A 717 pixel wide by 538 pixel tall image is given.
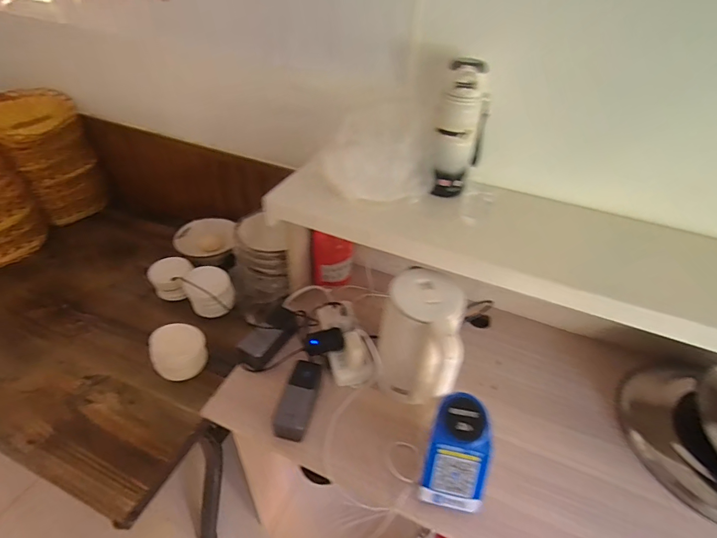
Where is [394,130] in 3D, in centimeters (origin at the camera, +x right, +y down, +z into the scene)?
(6.5, -25.1, 70.3)

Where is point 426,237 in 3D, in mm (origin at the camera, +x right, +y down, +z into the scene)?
(119, -54, 675)

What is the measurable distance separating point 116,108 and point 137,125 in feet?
0.229

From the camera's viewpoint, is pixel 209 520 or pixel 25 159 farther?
pixel 209 520

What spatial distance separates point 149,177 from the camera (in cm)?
112.9

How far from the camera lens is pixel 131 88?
3.406 ft

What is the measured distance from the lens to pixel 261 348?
740mm

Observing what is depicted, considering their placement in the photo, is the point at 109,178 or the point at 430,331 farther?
the point at 109,178

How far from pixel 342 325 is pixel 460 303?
0.261 meters

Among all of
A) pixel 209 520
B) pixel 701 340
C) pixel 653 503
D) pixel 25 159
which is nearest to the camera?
pixel 701 340

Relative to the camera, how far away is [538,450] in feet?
2.269

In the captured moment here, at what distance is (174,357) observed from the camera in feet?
2.559

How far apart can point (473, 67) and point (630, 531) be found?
758 mm

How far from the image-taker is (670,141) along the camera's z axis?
0.812 metres

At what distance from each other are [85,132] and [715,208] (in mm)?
1592

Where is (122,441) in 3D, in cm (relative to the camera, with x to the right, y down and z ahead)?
(-42.7, 31.2, 70.4)

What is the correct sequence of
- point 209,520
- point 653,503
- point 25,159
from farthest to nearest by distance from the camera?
point 209,520 > point 25,159 > point 653,503

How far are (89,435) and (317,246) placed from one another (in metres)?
0.561

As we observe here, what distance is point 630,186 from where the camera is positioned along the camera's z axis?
1048 mm

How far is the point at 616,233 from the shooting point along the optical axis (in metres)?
0.775

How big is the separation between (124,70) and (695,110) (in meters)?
1.255

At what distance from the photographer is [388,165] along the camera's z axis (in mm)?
688

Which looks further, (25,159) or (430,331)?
(25,159)
